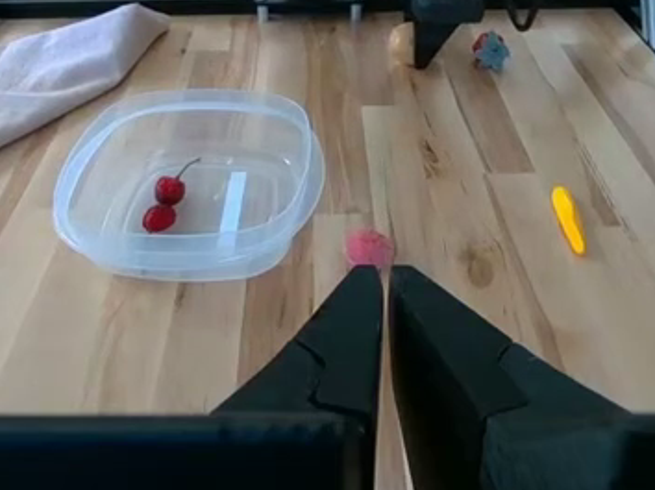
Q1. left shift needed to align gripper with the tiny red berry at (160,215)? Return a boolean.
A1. True

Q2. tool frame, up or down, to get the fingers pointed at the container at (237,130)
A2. Down.

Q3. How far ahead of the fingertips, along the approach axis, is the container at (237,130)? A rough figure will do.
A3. 41cm.

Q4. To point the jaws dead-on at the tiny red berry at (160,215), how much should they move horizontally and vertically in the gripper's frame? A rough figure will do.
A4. 14cm to the left, 10cm down.

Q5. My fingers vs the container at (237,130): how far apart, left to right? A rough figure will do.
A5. 10cm to the left.

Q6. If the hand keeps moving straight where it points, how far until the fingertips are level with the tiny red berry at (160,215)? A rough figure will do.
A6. 30cm.

